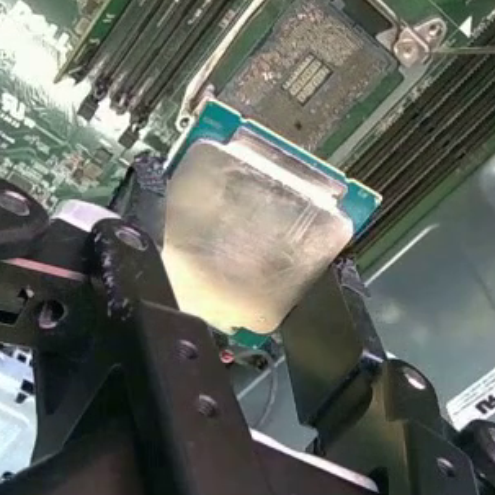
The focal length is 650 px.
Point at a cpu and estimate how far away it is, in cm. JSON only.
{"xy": [257, 242], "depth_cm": 14.5}
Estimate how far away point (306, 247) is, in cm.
14.6
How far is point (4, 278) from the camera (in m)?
0.099
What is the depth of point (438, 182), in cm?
29.7
